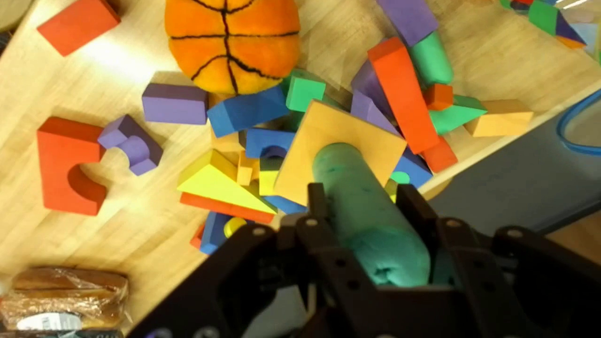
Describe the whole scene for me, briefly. A dark gripper is over a light wooden surface scattered with colorful toy blocks in red, purple, blue, green, yellow and natural wood. An orange ball with black basketball lines sits at the top, and a clear-wrapped brown item lies in the lower left corner.
Tell me the distance between the camera and the cylinder at column 347, row 188. 15.9 centimeters.
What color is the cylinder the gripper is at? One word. Green
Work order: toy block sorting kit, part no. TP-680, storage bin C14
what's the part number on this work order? The part number is TP-680.
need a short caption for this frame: Gripper above scattered colorful blocks
